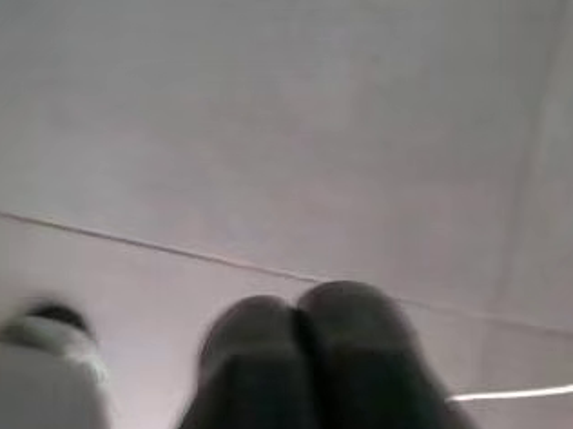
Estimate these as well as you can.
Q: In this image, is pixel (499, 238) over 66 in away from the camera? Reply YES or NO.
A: NO
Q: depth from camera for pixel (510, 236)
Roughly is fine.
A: 69 cm
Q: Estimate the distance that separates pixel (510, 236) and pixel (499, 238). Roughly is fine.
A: 1 cm
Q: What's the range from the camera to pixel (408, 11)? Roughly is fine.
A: 67 cm
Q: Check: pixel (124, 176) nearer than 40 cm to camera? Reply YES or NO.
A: NO
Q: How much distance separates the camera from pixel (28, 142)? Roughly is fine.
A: 60 cm
